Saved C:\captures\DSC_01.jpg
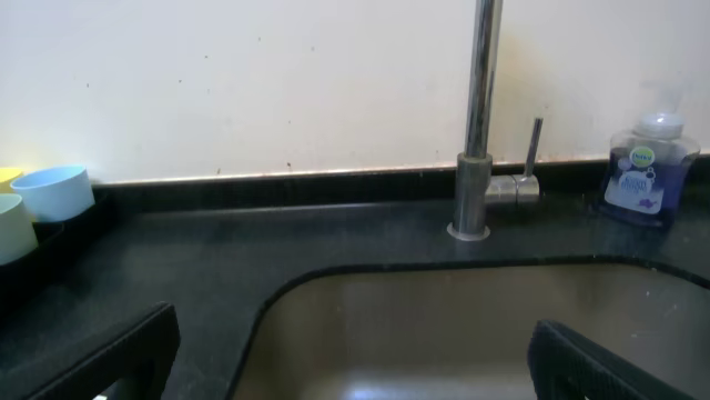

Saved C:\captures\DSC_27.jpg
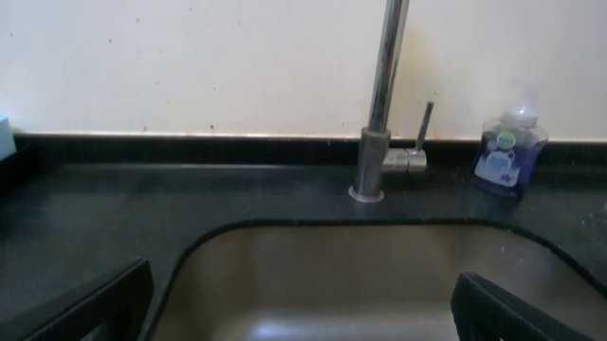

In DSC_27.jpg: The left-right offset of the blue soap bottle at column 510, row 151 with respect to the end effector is 9.0 inches to the right.
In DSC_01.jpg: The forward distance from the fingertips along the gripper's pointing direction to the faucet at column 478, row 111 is 11.3 inches.
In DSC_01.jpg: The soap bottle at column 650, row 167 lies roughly 15.5 inches from the fingertips.
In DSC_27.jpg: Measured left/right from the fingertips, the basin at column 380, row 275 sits 2.6 inches to the right.
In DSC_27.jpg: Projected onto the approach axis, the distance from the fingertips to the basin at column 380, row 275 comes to 5.0 inches.
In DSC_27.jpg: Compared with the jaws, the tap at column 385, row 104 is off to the right.
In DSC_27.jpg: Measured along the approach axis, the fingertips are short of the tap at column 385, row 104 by 10.4 inches.
